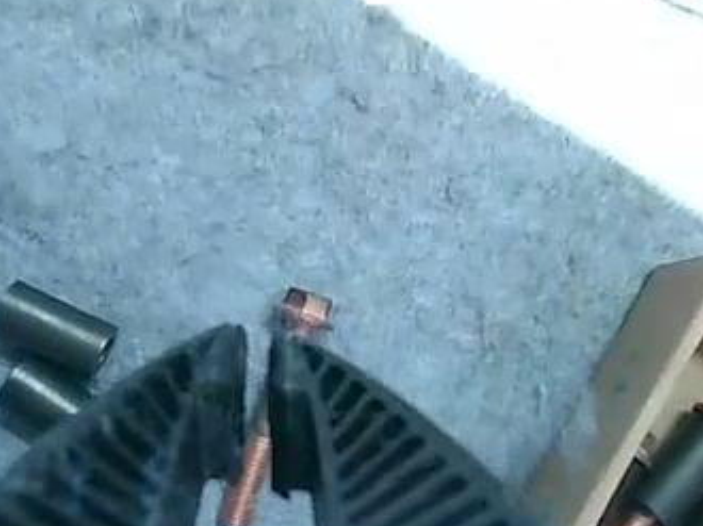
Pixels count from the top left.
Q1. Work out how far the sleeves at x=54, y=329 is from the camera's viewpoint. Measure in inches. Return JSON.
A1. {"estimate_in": 11.4}

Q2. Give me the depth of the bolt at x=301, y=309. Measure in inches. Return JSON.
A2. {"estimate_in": 11.7}

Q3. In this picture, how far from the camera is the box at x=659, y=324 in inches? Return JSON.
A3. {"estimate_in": 11.6}

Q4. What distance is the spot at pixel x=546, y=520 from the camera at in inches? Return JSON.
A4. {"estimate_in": 11.3}

